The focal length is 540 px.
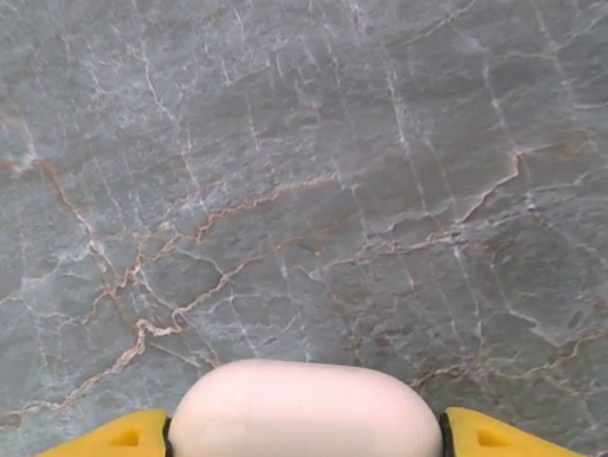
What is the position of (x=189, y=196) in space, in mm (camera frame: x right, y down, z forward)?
(-31, -9, 147)

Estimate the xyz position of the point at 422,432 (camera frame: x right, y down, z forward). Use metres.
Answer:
(0.017, 0.030, 0.078)

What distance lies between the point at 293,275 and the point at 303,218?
0.014 metres

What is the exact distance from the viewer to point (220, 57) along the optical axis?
14.6 centimetres

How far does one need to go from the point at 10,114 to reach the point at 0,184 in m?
0.022

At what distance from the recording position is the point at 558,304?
113mm

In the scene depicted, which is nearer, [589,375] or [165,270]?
[589,375]

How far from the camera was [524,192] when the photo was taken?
11.6cm

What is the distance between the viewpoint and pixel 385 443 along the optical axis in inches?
2.97

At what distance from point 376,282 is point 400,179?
0.081ft

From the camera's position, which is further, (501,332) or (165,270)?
(165,270)

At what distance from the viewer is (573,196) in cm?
11.3

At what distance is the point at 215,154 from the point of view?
5.70 inches

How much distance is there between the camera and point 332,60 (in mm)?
134

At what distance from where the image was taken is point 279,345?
13.6 cm

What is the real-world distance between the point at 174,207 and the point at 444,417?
9.3cm

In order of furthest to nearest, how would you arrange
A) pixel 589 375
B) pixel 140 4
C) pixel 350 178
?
pixel 140 4
pixel 350 178
pixel 589 375

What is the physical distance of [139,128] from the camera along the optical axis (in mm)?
154

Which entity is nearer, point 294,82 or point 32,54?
point 294,82

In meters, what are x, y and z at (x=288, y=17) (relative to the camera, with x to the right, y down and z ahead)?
(-0.004, -0.054, 0.139)

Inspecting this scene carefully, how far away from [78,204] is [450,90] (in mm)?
110

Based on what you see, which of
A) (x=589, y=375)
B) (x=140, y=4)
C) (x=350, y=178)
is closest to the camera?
(x=589, y=375)

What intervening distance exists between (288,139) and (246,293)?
41 millimetres
